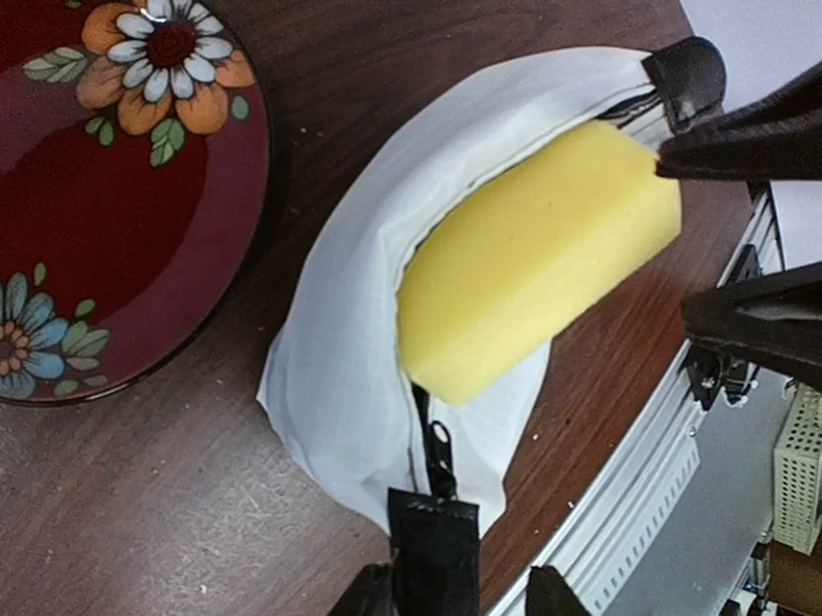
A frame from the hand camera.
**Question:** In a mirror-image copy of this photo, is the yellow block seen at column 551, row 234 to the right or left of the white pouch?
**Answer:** left

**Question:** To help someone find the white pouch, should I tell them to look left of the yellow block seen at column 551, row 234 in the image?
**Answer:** yes

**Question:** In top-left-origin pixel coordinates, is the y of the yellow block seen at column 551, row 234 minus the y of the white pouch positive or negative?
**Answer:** negative

